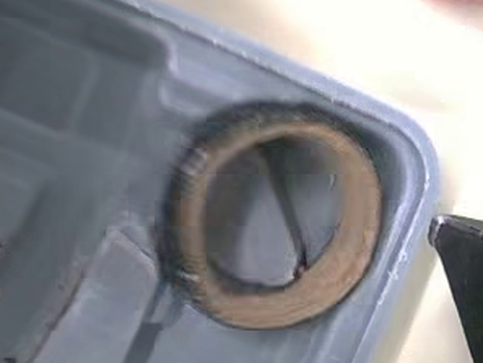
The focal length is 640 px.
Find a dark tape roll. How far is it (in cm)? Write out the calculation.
Location: (236, 131)
Endpoints: (265, 327), (279, 103)
Size in pixels = sqrt((279 - 265)^2 + (327 - 103)^2) = 224 px
Physical size: about 4.3 cm
Depth = focal length * physical size / size in pixels = 640 * 4.3 / 224 = 12.3 cm
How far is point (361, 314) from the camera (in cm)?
12.6
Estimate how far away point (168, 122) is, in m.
0.12
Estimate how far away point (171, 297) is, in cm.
12.5
